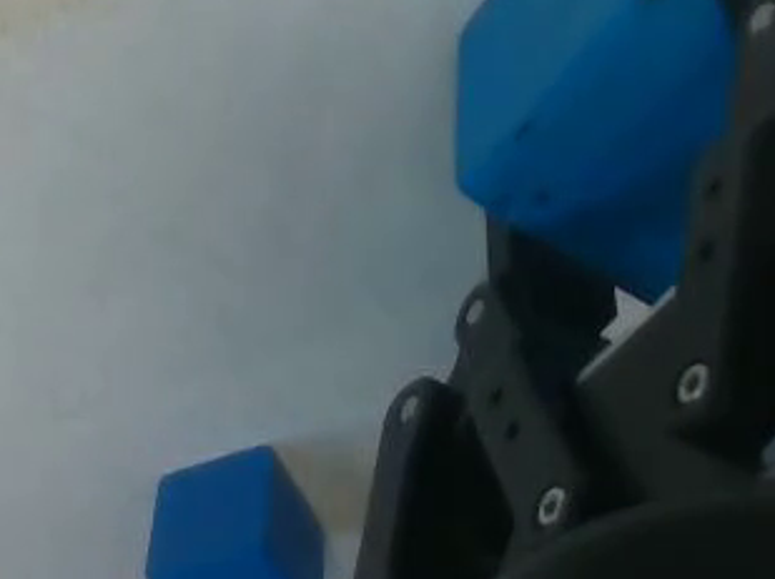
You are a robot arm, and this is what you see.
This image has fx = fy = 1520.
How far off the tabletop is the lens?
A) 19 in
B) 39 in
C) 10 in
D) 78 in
C
